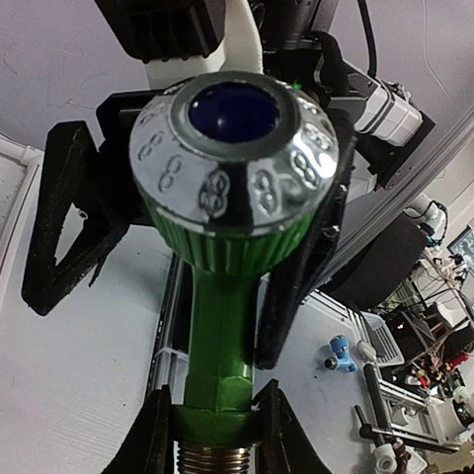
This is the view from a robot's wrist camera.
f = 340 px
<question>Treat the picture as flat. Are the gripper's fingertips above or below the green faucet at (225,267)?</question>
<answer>below</answer>
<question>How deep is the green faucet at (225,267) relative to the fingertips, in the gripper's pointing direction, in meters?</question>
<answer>0.006m</answer>
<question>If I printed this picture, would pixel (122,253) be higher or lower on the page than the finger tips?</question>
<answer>higher</answer>
